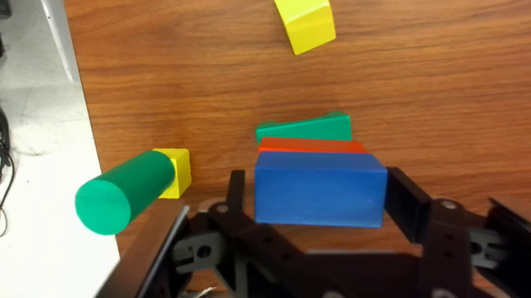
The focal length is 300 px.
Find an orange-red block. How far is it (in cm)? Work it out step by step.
Position in the image: (310, 144)
Opposite edges: (259, 145), (363, 146)
Apparent span = √((363 − 259)² + (146 − 145)²) = 104 px
Real span ≈ 6.0 cm
Distance from the camera = focal length × real span ÷ apparent span = 300 × 6.0 ÷ 104 = 17.3 cm
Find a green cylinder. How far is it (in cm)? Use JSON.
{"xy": [124, 190], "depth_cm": 14.9}
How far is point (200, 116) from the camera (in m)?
0.23
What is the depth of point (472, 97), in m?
0.21
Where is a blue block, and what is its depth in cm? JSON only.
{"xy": [319, 193], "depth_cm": 13.9}
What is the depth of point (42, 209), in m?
1.08
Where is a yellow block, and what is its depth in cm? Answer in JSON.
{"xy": [181, 173], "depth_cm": 21.8}
